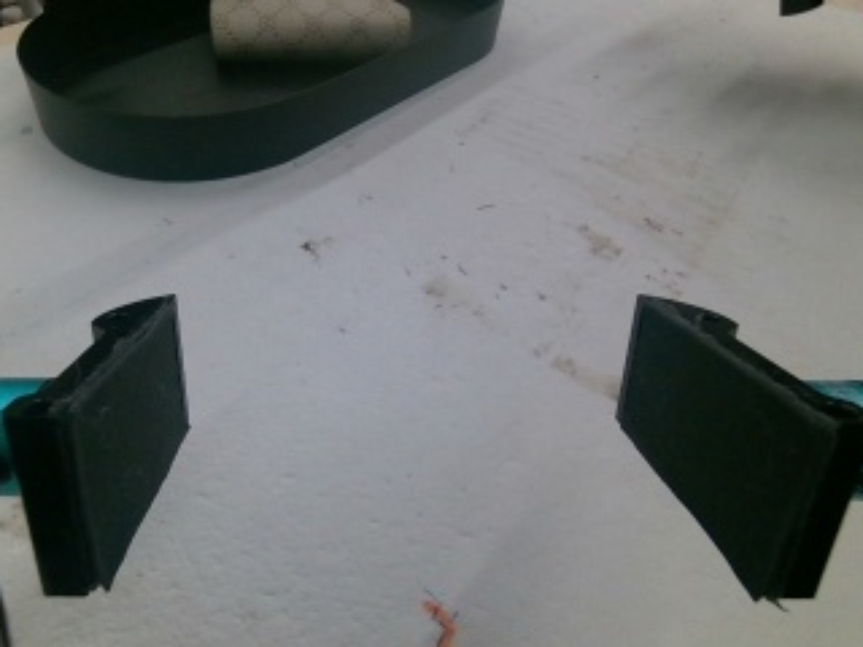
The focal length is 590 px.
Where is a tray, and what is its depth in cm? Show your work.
Pixel: (114, 84)
Endpoints: (31, 90), (419, 90)
Size in pixels = 419 − 31 = 388 px
True size ≈ 18.5 cm
Depth = focal length × true size / size in pixels = 590 × 18.5 / 388 = 28.1 cm
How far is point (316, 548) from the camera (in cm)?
14.8
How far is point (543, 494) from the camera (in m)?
0.161
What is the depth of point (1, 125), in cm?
27.5
